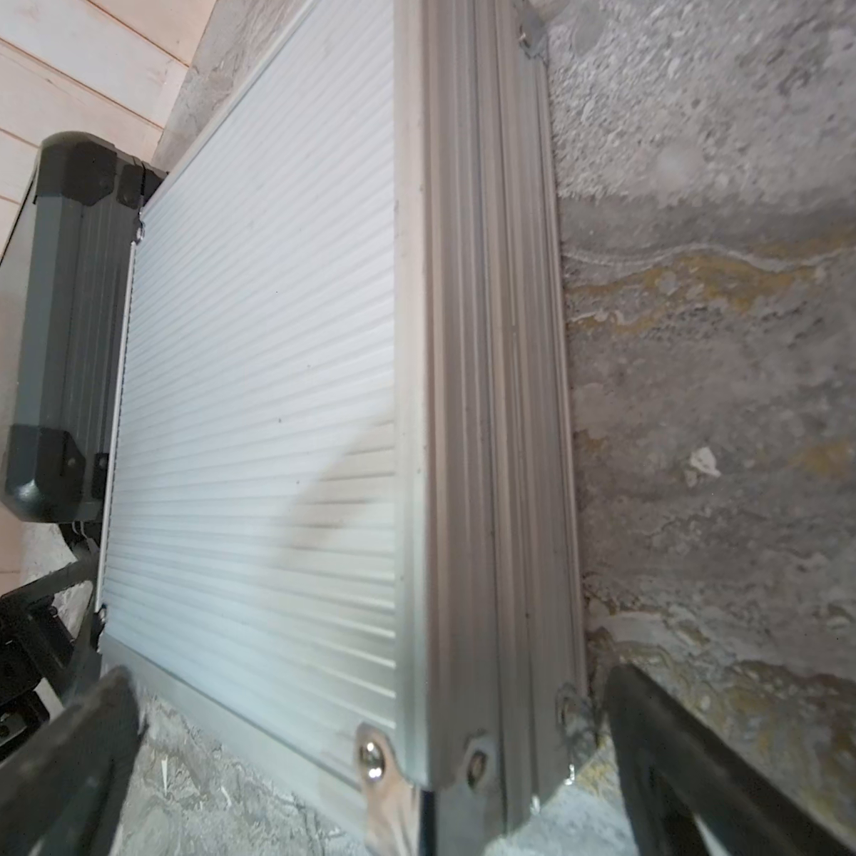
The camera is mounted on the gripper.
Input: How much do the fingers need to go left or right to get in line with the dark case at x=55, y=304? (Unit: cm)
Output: Left by 18 cm.
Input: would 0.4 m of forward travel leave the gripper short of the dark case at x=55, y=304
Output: No.
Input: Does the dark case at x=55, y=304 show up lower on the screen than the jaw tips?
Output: No.
